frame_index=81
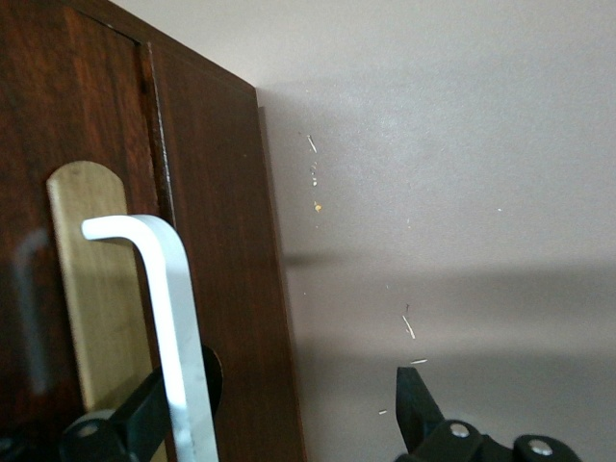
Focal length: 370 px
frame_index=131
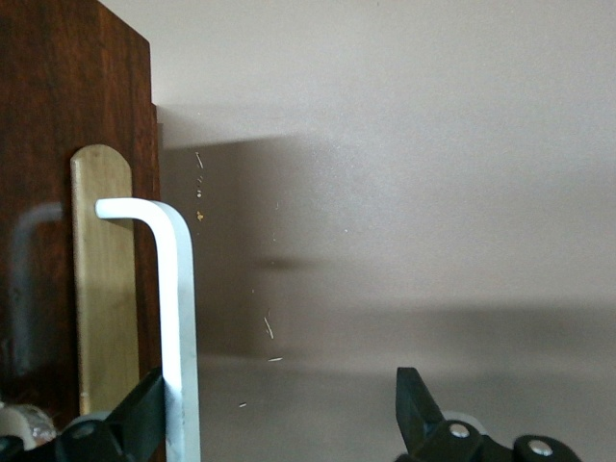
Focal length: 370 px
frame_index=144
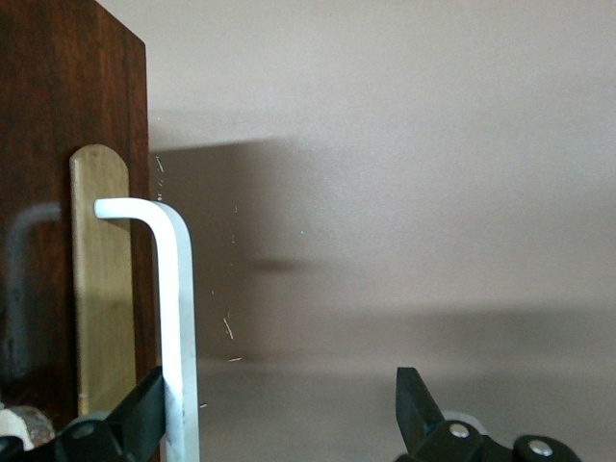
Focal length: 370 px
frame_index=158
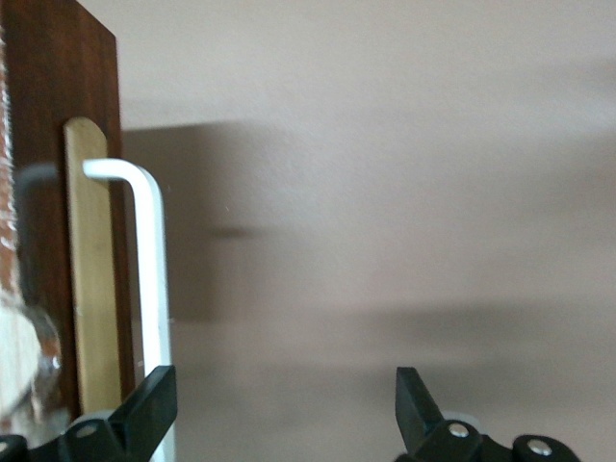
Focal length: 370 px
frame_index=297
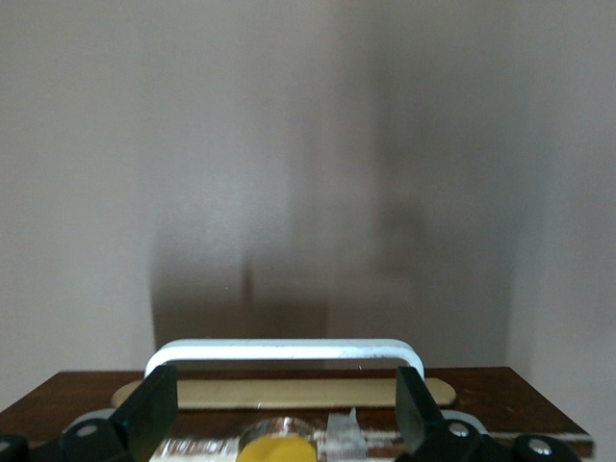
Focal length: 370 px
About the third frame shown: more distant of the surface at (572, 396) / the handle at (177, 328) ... The surface at (572, 396)
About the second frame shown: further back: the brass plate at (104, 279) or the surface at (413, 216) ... The surface at (413, 216)
